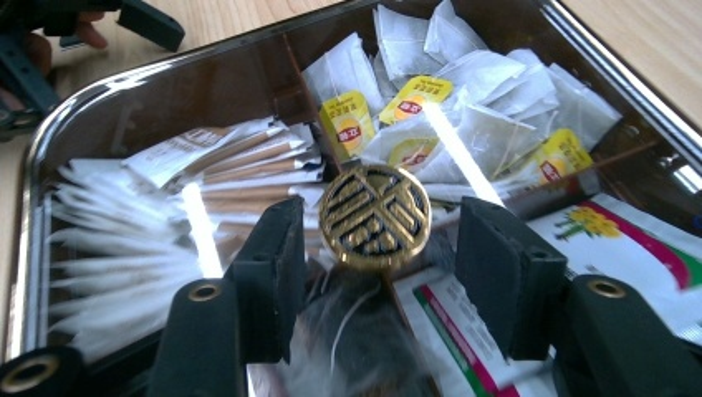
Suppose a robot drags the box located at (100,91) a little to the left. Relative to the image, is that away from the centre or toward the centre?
away from the centre
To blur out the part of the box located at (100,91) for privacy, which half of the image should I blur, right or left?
left
